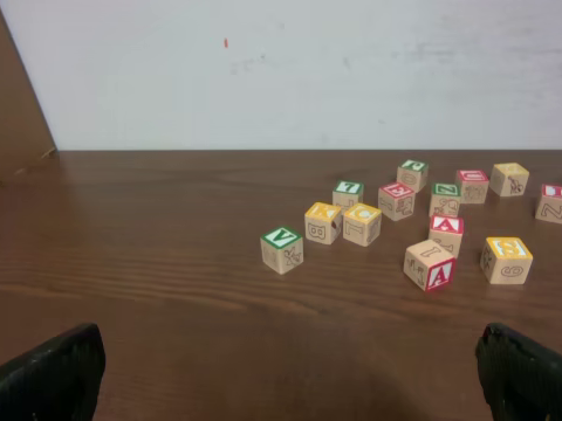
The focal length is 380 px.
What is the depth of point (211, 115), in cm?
61.9
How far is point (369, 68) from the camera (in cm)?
54.7
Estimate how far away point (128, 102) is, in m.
0.628
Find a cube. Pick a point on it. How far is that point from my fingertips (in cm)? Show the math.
Where the fingertips would meet: at (283, 345), depth ≈ 9.5 cm
Cube: at (429, 261), depth ≈ 32.2 cm
Forward = object depth - fingertip depth = 32.2 - 9.5 = 22.7 cm
Right of the fingertips ≈ 12.1 cm
Down from the fingertips ≈ 0.9 cm
Total distance = sqrt(forward^2 + right^2 + down^2) = sqrt(22.7^2 + 12.1^2 + 0.9^2) = 25.7 cm
